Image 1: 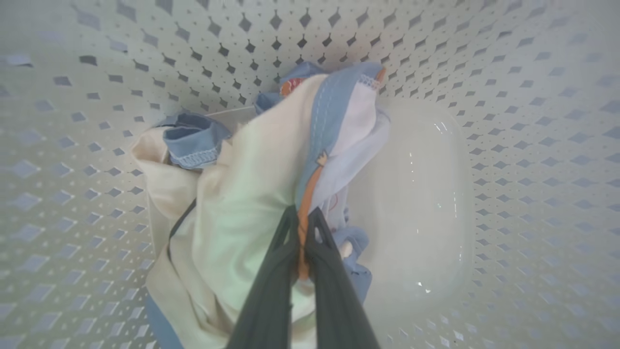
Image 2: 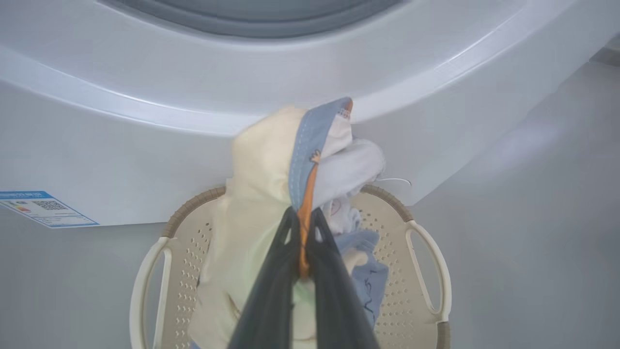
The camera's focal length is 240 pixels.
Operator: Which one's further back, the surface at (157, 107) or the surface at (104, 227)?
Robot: surface at (104, 227)
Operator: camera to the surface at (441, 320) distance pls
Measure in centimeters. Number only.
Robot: 23.8
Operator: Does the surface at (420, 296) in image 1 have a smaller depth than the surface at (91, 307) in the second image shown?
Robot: Yep.
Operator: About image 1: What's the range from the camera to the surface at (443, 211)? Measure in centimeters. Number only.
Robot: 20.8
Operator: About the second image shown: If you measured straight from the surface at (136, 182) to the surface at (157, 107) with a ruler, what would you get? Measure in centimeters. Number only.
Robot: 11.1
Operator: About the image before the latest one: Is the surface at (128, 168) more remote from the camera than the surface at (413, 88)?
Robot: Nope.
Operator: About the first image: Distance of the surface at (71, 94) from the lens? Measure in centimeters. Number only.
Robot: 9.4
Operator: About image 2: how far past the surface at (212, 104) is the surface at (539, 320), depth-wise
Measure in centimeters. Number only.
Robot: 19.3
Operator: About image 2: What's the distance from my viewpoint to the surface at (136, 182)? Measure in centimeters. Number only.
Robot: 25.4
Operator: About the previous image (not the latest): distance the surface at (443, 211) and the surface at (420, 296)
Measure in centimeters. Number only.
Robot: 7.8
